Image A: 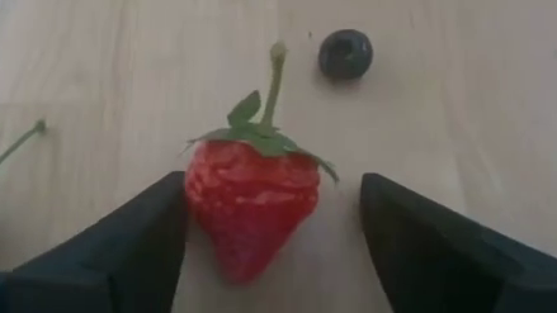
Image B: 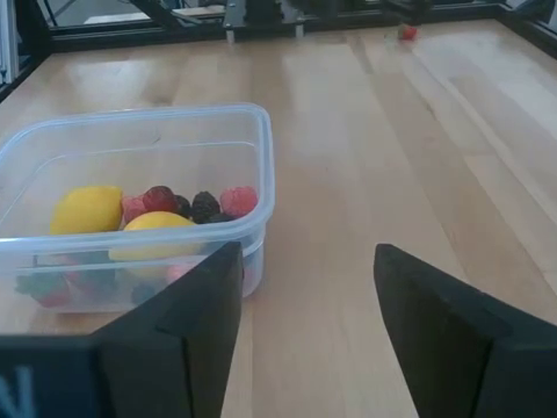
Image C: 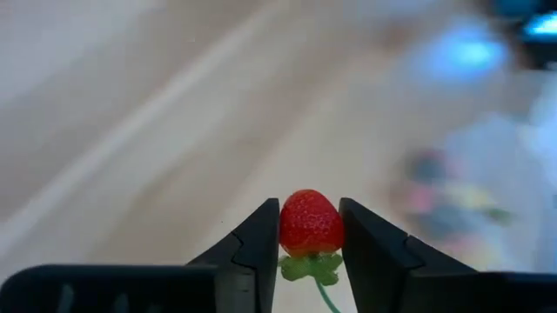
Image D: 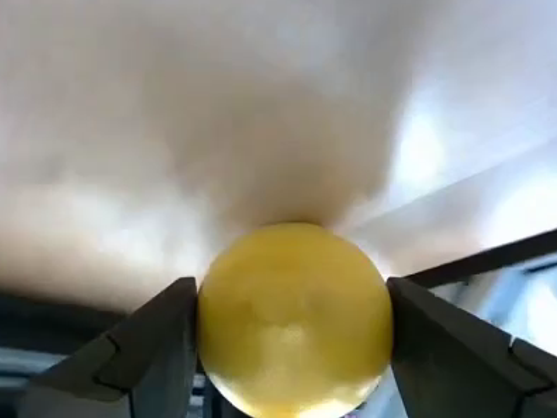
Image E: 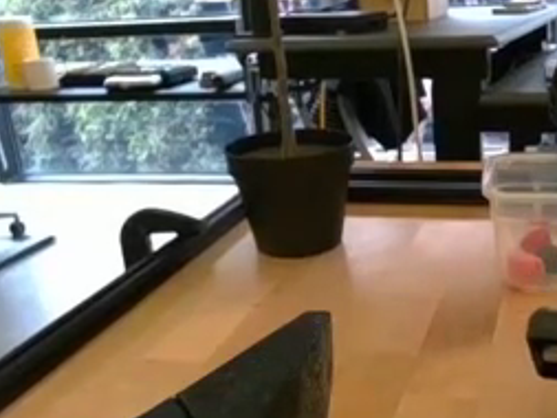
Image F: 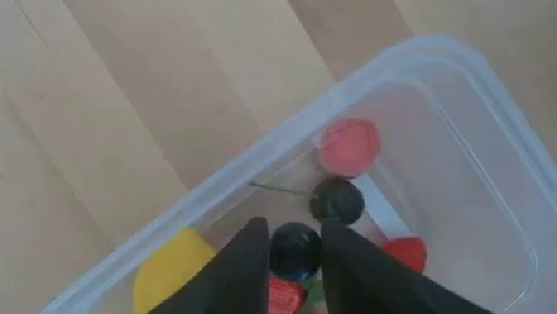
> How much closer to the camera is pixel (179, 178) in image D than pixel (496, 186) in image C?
0.315 m
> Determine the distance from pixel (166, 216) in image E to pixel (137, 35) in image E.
2.750 m
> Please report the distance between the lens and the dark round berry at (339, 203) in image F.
0.192 m
